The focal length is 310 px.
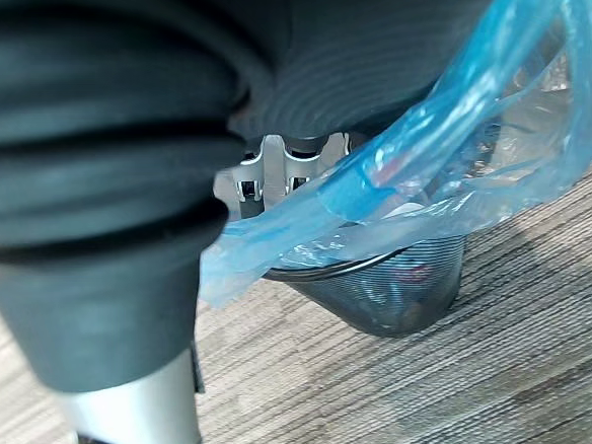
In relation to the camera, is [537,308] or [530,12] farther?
[537,308]

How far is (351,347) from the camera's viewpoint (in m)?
0.370

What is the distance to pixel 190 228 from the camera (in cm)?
6.0

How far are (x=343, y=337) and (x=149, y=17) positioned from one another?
387mm

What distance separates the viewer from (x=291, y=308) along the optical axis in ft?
1.391

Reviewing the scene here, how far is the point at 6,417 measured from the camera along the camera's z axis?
1.972 ft

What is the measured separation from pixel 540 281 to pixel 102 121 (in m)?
0.402

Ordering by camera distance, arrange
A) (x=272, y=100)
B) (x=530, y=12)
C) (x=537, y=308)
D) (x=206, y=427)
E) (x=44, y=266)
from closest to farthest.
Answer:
(x=44, y=266) < (x=272, y=100) < (x=530, y=12) < (x=537, y=308) < (x=206, y=427)

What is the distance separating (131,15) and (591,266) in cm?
42.0

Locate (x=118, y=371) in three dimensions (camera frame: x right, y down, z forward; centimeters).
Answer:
(-3.7, 3.1, 6.0)

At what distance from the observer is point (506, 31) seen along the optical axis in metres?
0.122

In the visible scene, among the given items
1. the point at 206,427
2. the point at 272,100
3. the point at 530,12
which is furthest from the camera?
the point at 206,427

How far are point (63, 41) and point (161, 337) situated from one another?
5.4cm

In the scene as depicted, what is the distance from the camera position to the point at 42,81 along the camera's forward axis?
3.8cm

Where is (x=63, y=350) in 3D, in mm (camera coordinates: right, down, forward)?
(-46, 26, 57)

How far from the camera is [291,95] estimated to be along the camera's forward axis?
70mm

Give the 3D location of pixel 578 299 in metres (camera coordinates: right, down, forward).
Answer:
(0.274, 0.076, 0.304)

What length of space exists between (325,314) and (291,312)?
0.165 ft

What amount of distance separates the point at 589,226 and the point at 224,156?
0.412 m

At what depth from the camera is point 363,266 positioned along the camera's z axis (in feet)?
0.825

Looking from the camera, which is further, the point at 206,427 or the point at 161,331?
the point at 206,427

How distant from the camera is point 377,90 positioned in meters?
0.077

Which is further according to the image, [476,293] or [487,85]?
[476,293]
